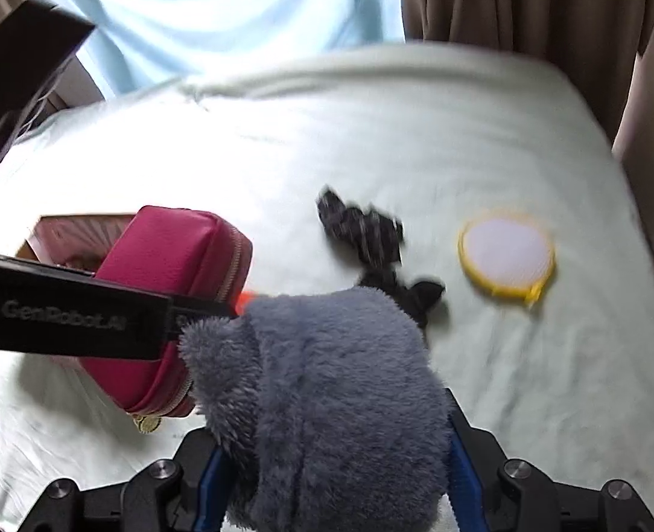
[request] hey which is further back, the spot at pixel <428, 290> or the spot at pixel <450, 163>
[reply] The spot at pixel <450, 163>
[request] Need depth of the spot at pixel <300, 303> from the camera. (Unit: centimetres) A rough figure will do.
[reply] 11 centimetres
[request] Report the depth value at the spot at pixel <620, 154>. (Unit: centimetres) A rough figure will do.
[reply] 62 centimetres
[request] what is the distance from camera to the spot at pixel <624, 145> minus the distance to the spot at pixel <426, 503>
(Unit: centimetres) A rough figure will do.
[reply] 52 centimetres
